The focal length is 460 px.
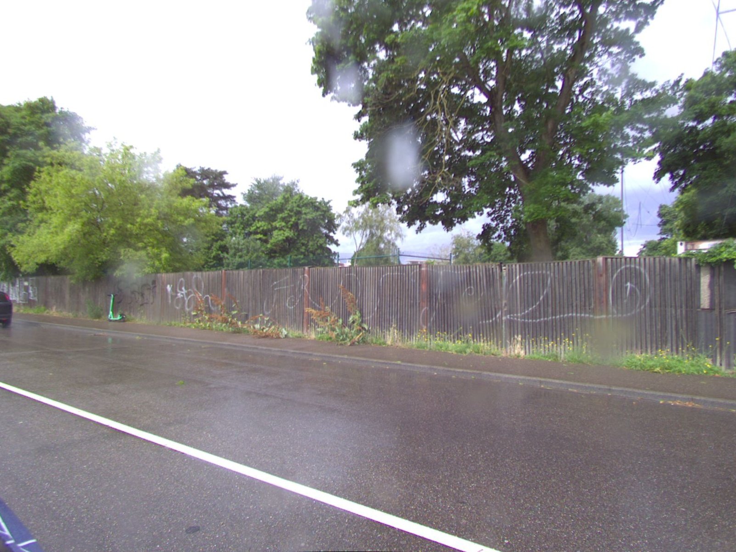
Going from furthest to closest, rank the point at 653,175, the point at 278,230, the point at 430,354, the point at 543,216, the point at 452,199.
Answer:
the point at 278,230, the point at 653,175, the point at 452,199, the point at 543,216, the point at 430,354

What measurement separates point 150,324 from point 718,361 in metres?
18.3

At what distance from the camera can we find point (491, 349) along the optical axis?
10.4m

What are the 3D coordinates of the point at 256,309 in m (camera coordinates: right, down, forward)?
(-3.70, 1.09, 15.11)

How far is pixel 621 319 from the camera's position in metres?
9.13

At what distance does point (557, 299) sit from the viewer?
385 inches

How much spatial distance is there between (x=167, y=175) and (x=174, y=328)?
346 inches

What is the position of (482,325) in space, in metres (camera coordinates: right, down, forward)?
(2.62, 1.12, 10.61)

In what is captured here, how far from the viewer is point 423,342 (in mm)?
11406

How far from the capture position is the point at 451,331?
11071 mm

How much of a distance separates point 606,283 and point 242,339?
9.34 meters

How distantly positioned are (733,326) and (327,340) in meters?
8.81

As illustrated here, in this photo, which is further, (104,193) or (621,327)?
(104,193)

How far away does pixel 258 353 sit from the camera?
11249 millimetres

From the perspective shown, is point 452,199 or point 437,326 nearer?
point 437,326

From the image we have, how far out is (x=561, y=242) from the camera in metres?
22.2

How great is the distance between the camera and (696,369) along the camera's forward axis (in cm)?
800

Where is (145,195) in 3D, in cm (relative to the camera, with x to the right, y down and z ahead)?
(-1071, -378, 2170)

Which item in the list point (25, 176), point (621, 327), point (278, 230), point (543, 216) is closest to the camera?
point (621, 327)

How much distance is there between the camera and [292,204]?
71.1 meters

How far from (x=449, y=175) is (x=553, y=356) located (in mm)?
8056

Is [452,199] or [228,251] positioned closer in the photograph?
[452,199]

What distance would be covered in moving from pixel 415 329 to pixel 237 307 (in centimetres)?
653
